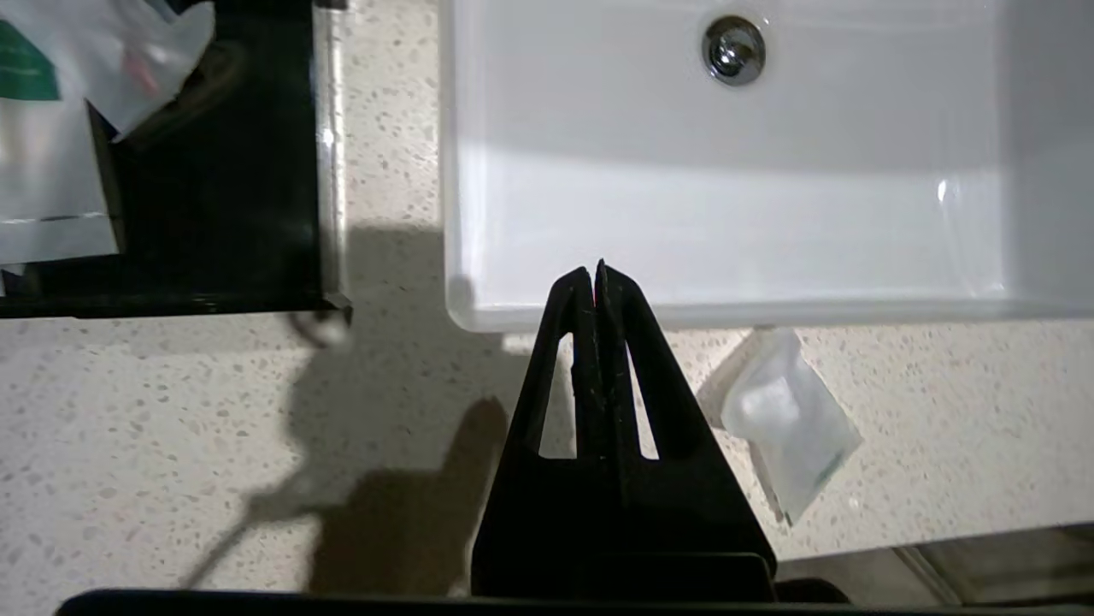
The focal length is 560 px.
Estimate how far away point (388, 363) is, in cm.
26.3
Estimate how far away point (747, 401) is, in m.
0.30
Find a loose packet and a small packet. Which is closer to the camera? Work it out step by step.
Loose packet: at (791, 419), depth ≈ 30.8 cm
Small packet: at (145, 51), depth ≈ 22.5 cm
Depths: 22.5 < 30.8
Closer: small packet
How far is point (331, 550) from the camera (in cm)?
25.7
